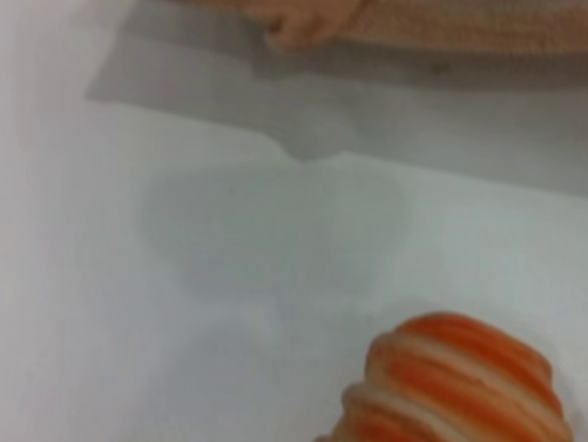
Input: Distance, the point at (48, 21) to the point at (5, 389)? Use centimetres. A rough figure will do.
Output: 18 centimetres
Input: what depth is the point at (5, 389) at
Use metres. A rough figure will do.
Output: 0.24 metres
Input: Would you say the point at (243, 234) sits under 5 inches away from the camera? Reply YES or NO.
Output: NO
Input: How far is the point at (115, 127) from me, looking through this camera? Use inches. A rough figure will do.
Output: 12 inches
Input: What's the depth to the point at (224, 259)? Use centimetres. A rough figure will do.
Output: 26 centimetres
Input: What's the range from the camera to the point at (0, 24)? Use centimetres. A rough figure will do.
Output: 34 centimetres
